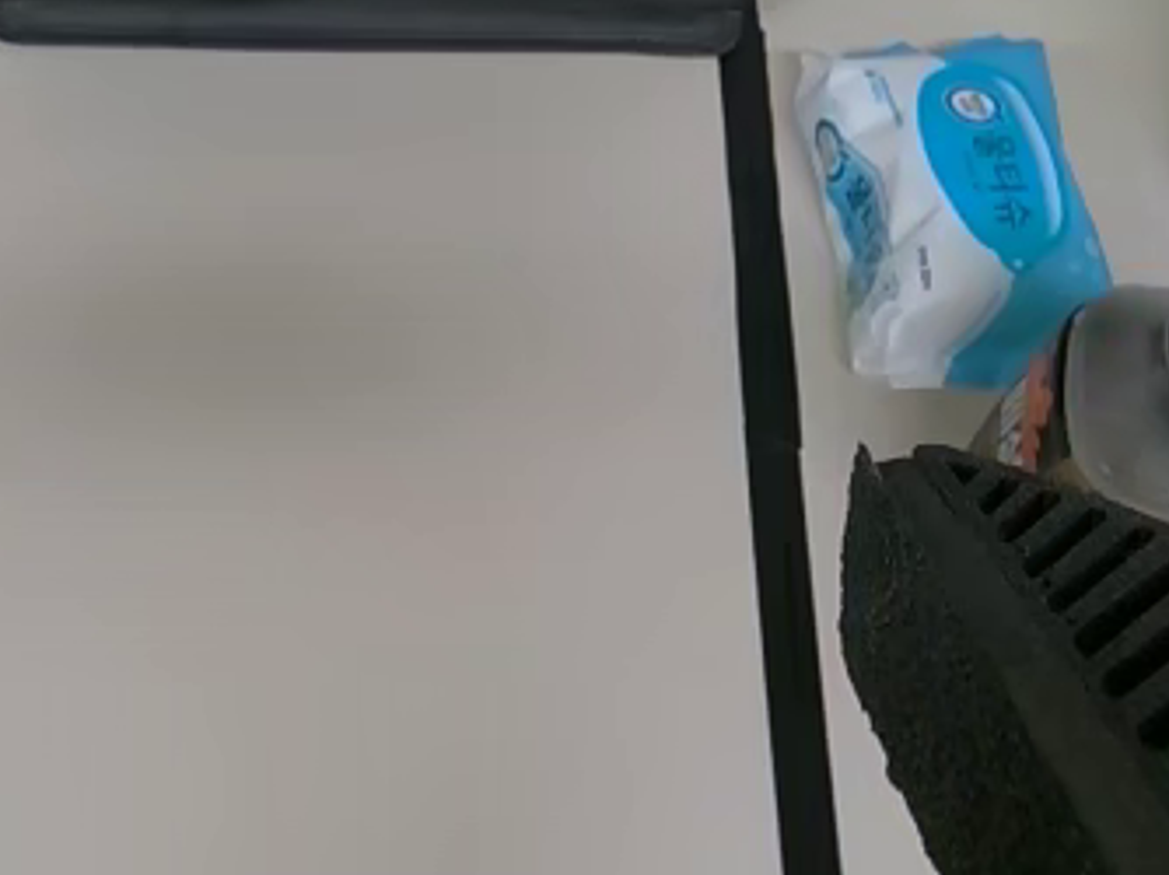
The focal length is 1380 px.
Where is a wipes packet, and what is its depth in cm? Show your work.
Pixel: (964, 229)
Opposite edges: (834, 238), (1074, 185)
Apparent span = √((1074 − 834)² + (238 − 185)²) = 246 px
Physical span ≈ 8.1 cm
Distance from the camera = focal length × physical span / apparent span = 1380 × 8.1 / 246 = 45.4 cm
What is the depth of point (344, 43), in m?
0.533
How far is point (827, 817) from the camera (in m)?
0.418
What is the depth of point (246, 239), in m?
0.500
